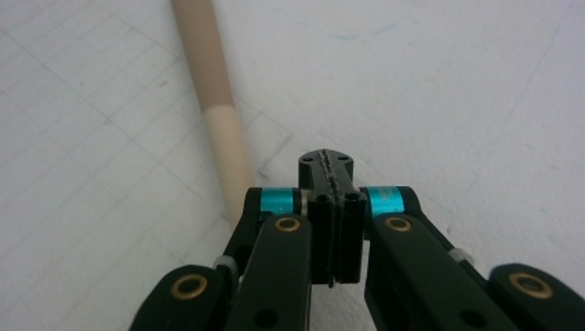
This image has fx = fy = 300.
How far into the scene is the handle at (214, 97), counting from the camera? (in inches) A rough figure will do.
about 6 inches
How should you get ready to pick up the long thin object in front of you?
Open the jaws and line them up across it.
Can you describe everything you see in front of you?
A long, thin rod in brown and pale tan lies on a white surface with faint lines. My black gripper, with teal parts and brass-coloured rings at its joints, is in the foreground with its jaws closed.
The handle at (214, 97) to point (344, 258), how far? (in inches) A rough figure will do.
about 4 inches
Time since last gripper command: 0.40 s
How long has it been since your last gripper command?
It has been 0.40 s since my last gripper command.
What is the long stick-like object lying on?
It is lying on a white surface marked with faint lines.
